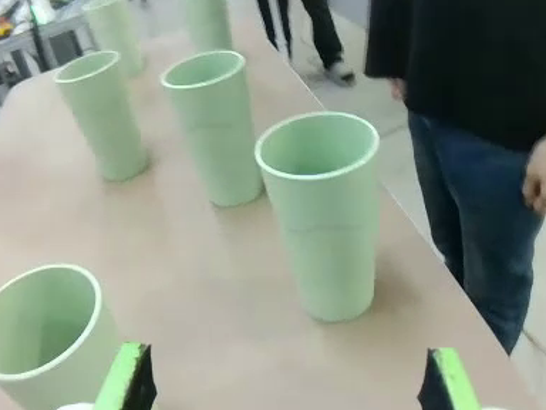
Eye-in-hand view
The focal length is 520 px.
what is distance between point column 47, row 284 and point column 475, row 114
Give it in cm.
60.0 centimetres
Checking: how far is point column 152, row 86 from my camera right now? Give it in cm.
94.1 centimetres
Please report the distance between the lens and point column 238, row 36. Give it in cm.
109.1 centimetres
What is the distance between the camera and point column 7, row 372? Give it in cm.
28.3 centimetres
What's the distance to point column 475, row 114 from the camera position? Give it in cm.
68.1 centimetres
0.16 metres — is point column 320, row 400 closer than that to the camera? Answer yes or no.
no
